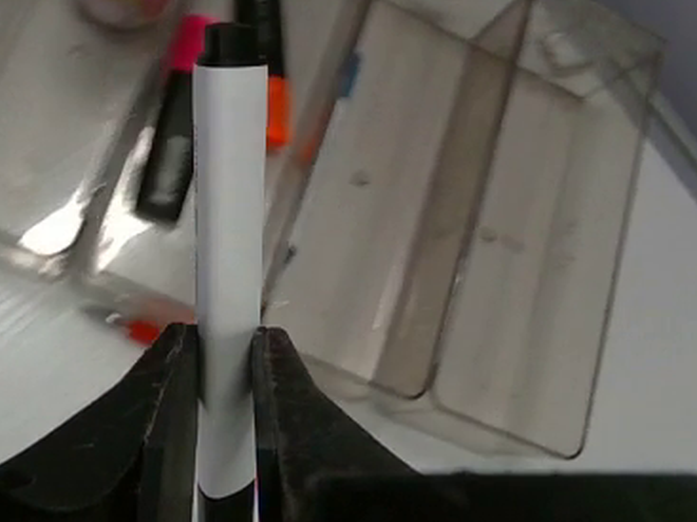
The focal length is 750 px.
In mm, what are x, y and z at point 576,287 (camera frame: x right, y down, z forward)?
(113, 13, 389)

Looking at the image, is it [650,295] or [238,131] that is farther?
[650,295]

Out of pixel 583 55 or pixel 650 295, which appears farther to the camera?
pixel 650 295

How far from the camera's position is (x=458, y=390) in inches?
15.28

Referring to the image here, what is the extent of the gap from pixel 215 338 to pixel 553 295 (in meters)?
0.302

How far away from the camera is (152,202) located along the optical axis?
1.112 feet

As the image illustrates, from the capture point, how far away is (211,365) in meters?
0.136

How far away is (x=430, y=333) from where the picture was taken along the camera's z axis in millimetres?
337

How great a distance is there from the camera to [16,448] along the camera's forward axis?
0.303 metres

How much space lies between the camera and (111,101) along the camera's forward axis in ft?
1.154

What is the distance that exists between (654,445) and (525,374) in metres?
0.092

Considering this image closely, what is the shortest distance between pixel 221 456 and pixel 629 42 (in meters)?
0.351

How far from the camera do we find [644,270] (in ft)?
1.493

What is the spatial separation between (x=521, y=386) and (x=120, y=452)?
338 millimetres

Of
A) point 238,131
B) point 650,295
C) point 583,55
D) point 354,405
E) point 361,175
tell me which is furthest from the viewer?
point 650,295

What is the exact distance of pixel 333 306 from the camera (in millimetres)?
373

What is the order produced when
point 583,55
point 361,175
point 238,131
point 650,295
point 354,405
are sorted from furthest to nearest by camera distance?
point 650,295, point 583,55, point 361,175, point 354,405, point 238,131

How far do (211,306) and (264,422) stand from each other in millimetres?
42

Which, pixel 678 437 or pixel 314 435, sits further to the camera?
pixel 678 437

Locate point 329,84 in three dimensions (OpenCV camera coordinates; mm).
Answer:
(-11, -94, 397)

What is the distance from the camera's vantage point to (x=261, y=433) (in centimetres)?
9.2

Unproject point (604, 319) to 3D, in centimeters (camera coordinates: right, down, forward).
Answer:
(11.6, 2.7, 35.7)

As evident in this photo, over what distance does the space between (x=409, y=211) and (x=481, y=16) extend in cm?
11.8
